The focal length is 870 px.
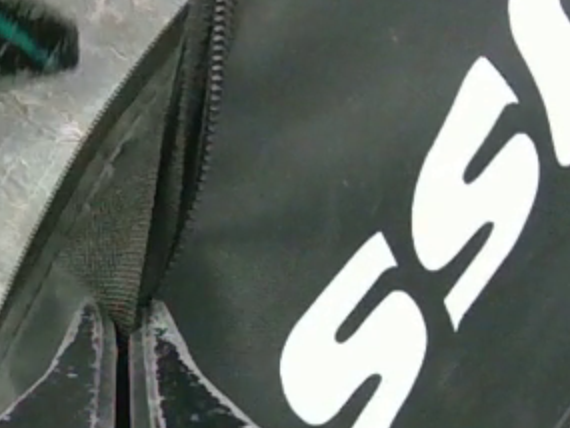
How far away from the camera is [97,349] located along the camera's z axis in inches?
4.50

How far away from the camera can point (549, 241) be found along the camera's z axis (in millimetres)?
249

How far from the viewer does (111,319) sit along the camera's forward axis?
0.434 feet

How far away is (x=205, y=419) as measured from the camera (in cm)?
9.2

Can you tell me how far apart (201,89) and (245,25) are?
15mm

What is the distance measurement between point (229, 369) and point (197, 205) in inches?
1.21

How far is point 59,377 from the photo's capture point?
10.4cm

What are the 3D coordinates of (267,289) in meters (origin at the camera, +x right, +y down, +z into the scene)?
(-0.004, 0.014, 0.158)

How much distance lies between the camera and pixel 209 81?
0.468ft

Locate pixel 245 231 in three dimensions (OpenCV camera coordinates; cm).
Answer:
(-0.8, 0.3, 15.4)

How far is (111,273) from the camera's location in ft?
0.46

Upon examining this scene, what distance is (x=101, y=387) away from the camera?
0.10m

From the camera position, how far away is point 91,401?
0.10 m

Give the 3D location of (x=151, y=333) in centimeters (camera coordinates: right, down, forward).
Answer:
(-2.0, 1.7, 12.4)
